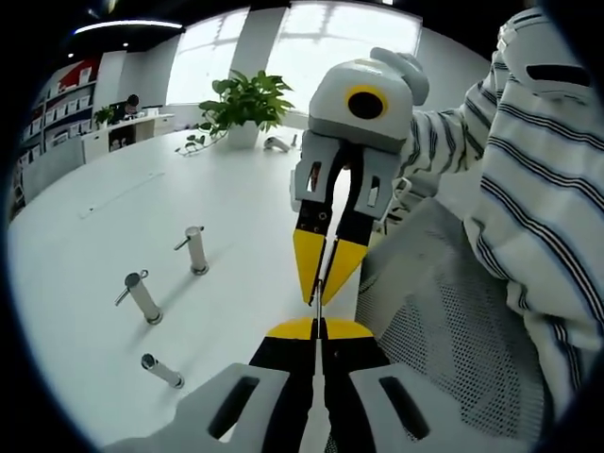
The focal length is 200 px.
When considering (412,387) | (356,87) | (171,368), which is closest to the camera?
(412,387)

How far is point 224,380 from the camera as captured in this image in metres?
0.046

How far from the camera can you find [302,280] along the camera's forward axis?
5.00 inches

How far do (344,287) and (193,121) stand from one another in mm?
3587

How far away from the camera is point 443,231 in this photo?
244 mm

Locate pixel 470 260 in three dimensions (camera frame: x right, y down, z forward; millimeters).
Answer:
(187, 37, 186)

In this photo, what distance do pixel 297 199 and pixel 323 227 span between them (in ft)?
0.090

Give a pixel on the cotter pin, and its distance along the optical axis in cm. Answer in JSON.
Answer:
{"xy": [320, 300], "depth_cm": 12.5}

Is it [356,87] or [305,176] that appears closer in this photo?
[356,87]

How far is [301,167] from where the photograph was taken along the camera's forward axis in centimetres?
14.5

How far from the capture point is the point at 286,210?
1.385 feet

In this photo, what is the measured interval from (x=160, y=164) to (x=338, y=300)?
665 mm

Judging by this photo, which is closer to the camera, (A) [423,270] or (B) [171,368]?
(B) [171,368]

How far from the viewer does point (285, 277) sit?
27.0 cm

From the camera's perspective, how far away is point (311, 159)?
146 mm

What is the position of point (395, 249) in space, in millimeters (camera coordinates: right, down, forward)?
(129, 31, 301)

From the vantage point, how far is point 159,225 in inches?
10.95

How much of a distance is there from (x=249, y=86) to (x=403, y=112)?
32.47 inches
